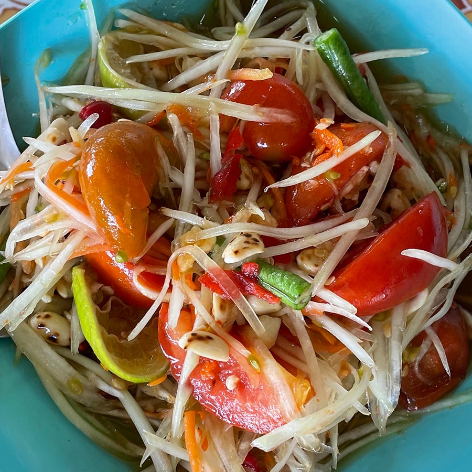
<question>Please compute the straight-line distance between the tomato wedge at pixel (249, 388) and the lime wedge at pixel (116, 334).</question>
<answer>Roughly 0.04 metres.</answer>
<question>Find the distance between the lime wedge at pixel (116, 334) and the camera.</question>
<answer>Roughly 0.26 metres.</answer>
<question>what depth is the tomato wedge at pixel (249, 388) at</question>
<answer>Roughly 0.25 metres.</answer>
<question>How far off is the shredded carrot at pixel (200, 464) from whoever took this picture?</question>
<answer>Roughly 0.26 metres.</answer>
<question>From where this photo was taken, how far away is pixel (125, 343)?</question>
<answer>Roughly 0.26 metres.</answer>
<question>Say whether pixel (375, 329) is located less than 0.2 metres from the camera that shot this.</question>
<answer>No.</answer>
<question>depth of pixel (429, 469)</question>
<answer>Roughly 0.26 metres.</answer>
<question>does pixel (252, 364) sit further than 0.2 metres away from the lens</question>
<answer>Yes.</answer>
